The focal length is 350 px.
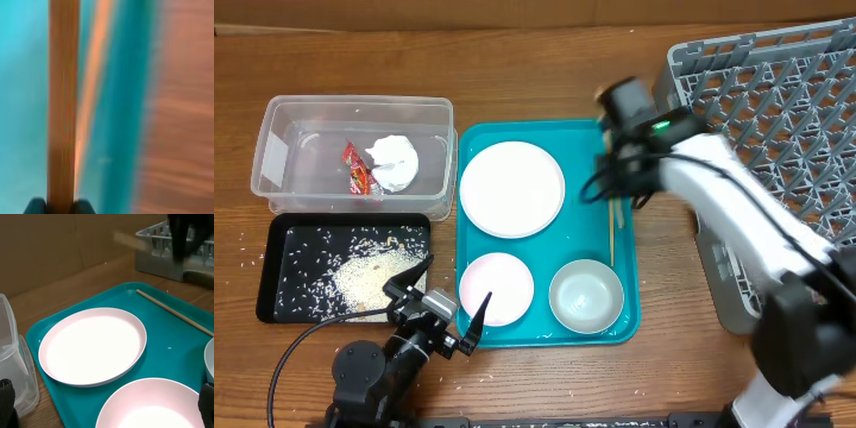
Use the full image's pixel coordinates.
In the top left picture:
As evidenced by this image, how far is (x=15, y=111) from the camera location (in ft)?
0.63

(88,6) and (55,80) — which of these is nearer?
(55,80)

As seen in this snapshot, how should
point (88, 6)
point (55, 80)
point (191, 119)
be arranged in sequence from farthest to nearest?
point (191, 119) > point (88, 6) > point (55, 80)

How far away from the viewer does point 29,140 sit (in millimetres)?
196

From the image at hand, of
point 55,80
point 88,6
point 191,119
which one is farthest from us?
point 191,119

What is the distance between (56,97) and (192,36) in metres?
0.12

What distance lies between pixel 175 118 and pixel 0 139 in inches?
3.93

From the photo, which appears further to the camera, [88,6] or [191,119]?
[191,119]

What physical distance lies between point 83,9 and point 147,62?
44 mm

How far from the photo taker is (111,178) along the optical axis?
20.1 cm

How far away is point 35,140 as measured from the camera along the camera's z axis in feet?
0.65

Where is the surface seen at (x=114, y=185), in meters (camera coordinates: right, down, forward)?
(0.003, 0.045, 0.202)

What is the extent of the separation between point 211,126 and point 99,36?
0.263 feet

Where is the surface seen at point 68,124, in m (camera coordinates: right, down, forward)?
(-0.010, 0.004, 0.086)

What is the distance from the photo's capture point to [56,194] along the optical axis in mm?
89

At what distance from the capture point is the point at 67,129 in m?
0.09

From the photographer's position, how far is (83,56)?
0.603ft

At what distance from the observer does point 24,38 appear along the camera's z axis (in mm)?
182

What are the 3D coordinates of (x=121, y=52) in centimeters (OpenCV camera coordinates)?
(0.7, -2.9, 18.5)

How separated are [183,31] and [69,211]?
12.9 cm

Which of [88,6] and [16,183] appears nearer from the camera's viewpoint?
[88,6]

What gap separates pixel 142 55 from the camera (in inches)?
7.08
